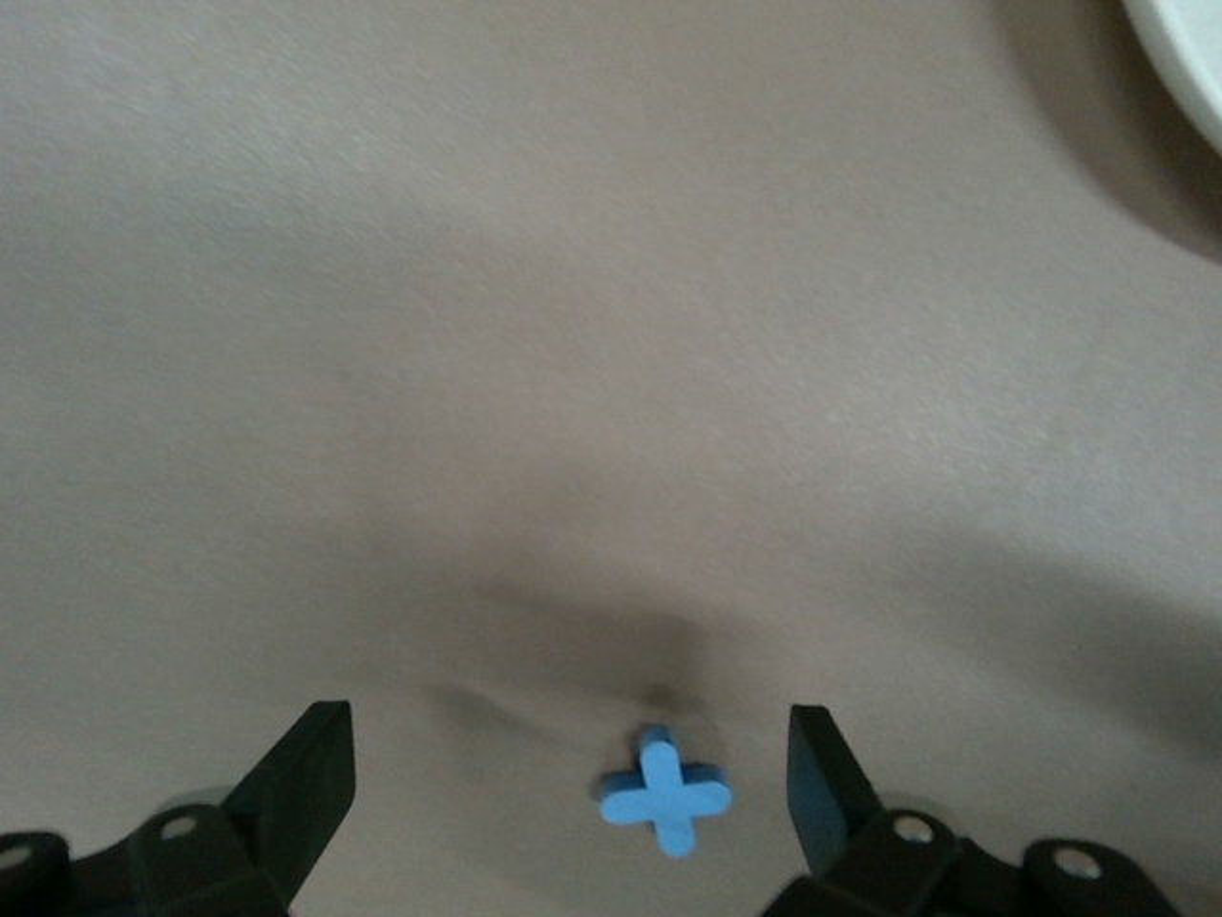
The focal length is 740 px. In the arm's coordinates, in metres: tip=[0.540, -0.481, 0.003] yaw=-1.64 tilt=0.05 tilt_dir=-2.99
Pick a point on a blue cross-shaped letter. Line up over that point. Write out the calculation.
Blue cross-shaped letter: pixel (673, 793)
Where the gripper would land: (572, 723)
Offset right in the image: about 0.023 m
Offset up in the image: about -0.014 m
Image right, in the arm's axes = (cos(yaw), sin(yaw)) = (cos(-1.64), sin(-1.64)) = (-0.069, -0.998)
Image up, in the arm's axes = (-sin(yaw), cos(yaw)) = (0.998, -0.069)
Move = offset right * image right + offset up * image up = 0.023 * (-0.069, -0.998) + (-0.014) * (0.998, -0.069) = (-0.016, -0.022) m
Target = tip + move = (0.540, -0.481) + (-0.016, -0.022) = (0.524, -0.503) m
Length of the move = sqrt((-0.016)^2 + (-0.022)^2) = 0.027 m
Lined up before the move (within 0.02 m)? 0.027 >= 0.02, so no
